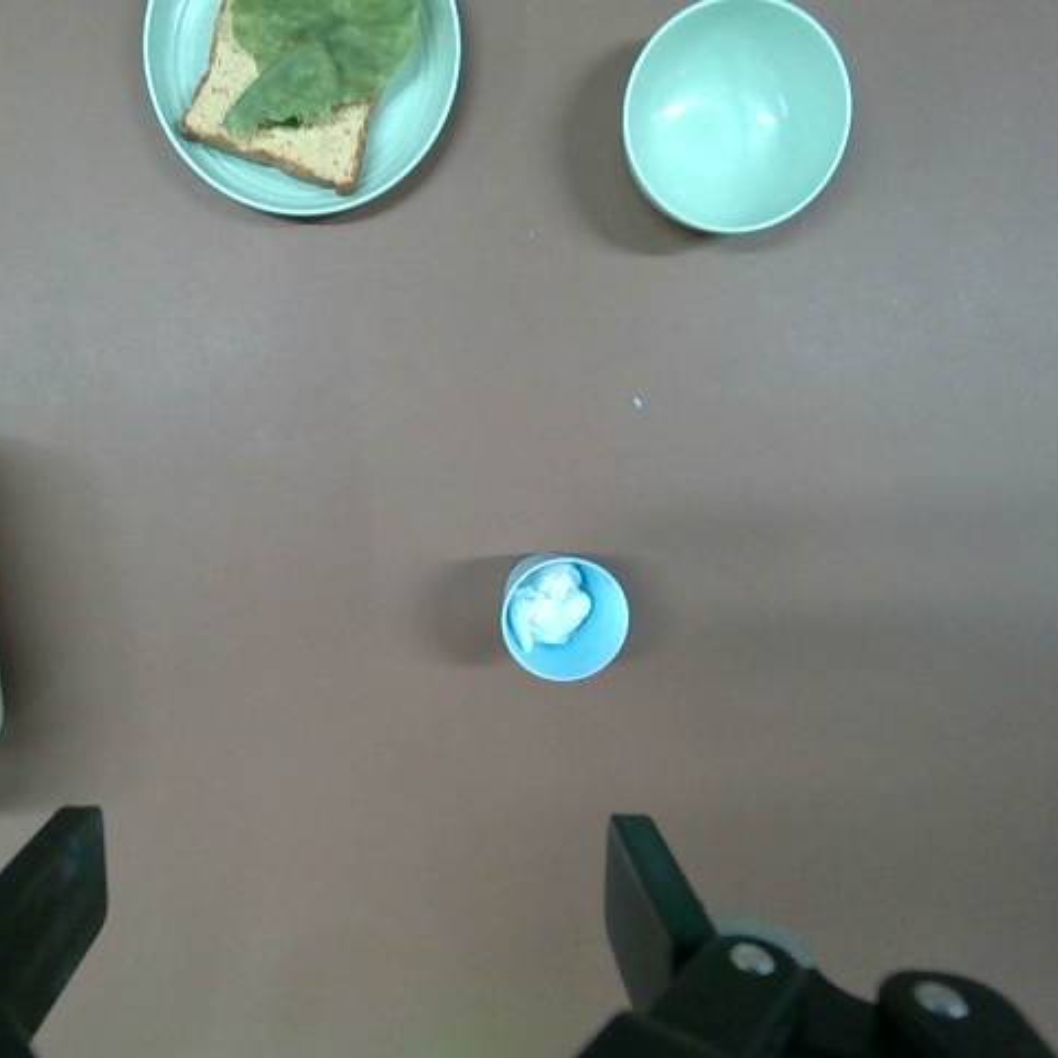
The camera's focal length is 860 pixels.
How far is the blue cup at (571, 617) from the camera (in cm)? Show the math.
Real span ~ 8.1 cm
Edge pixels: (501, 617), (629, 617)
Apparent span = 629 - 501 = 128 px
Depth = focal length * real span / apparent span = 860 * 8.1 / 128 = 54.4 cm
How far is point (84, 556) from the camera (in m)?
0.601
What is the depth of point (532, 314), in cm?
57.3
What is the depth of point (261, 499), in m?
0.594
